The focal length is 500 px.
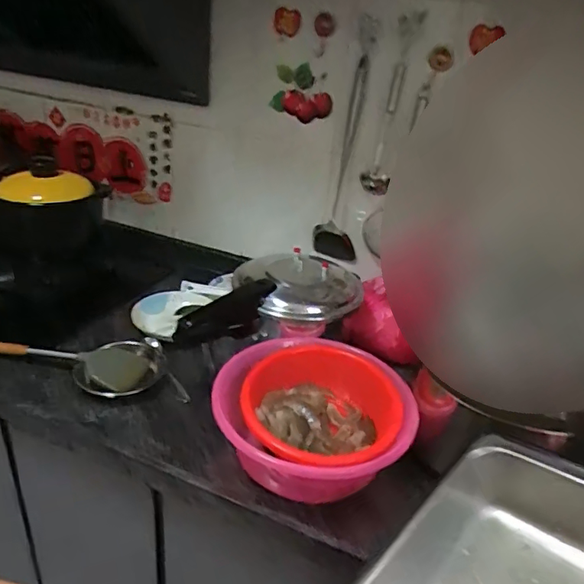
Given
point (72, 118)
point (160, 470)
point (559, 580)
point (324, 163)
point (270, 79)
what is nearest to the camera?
point (559, 580)

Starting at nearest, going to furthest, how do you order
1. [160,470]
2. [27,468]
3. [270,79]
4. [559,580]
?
[559,580] → [160,470] → [27,468] → [270,79]

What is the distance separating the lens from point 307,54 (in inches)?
41.57

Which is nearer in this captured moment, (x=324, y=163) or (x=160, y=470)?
(x=160, y=470)

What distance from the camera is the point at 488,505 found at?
19.63 inches

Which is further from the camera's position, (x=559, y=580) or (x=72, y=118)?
(x=72, y=118)

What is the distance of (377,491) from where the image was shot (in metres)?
0.689

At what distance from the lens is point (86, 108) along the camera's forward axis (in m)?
1.298

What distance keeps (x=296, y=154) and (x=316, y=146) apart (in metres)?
0.068

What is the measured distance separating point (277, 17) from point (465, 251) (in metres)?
0.595

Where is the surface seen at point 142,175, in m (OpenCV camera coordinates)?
(-0.383, -0.298, 1.286)

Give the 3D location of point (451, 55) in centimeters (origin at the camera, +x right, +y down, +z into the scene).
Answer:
(29.3, -43.4, 92.2)

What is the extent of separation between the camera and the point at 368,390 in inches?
32.25

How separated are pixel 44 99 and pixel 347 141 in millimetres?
845

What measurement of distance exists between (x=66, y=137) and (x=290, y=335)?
3.120 ft

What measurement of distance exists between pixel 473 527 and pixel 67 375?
686 millimetres

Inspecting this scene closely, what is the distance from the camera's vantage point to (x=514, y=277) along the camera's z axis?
31.74 inches

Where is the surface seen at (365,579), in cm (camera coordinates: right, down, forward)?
(5.8, 22.7, 39.6)

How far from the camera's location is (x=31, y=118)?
55.47 inches

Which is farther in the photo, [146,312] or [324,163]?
[324,163]

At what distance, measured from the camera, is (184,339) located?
0.810 meters

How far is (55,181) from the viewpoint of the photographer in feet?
3.535

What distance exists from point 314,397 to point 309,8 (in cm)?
76.3
